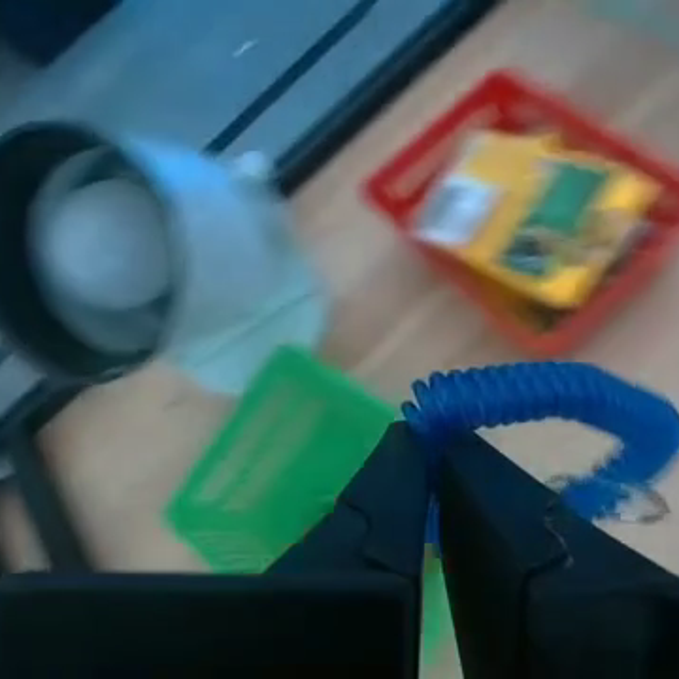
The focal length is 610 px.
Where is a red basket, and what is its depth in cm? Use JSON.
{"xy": [508, 106], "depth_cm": 35.8}
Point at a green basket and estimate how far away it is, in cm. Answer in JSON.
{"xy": [295, 442], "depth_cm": 36.2}
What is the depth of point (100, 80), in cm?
218.8
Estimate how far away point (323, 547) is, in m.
0.063
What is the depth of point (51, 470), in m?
0.428
